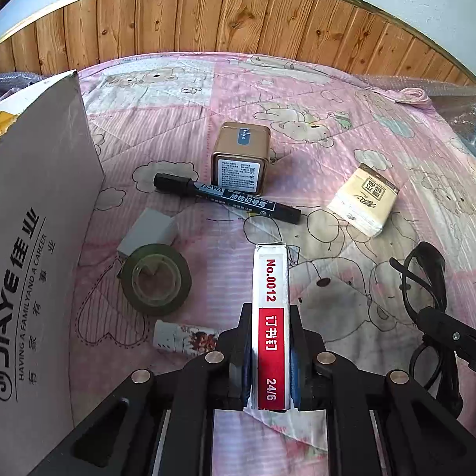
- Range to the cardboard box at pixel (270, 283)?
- 10 cm
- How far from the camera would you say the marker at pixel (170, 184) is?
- 19 cm
